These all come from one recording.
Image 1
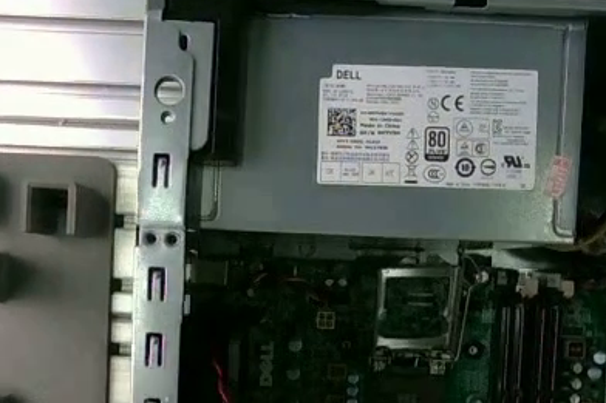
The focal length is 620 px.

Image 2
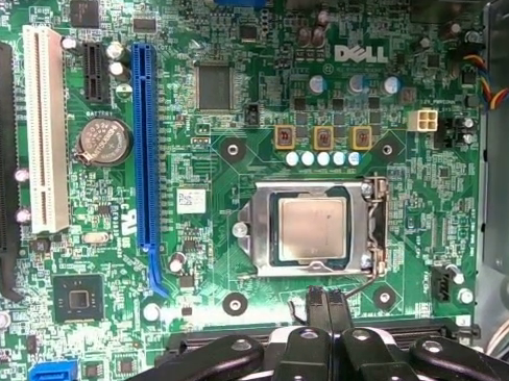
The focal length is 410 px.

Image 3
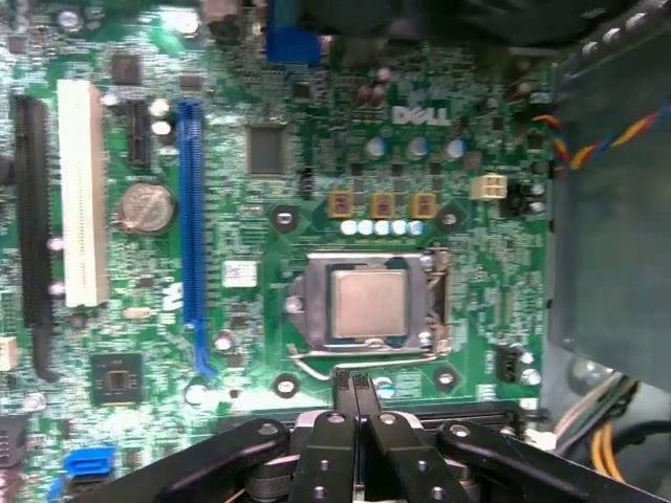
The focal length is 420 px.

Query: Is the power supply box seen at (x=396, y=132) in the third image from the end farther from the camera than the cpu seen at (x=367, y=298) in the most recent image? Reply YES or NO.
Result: YES
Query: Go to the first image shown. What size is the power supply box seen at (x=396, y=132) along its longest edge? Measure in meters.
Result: 0.121 metres
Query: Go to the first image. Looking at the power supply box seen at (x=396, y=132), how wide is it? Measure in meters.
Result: 0.078 metres
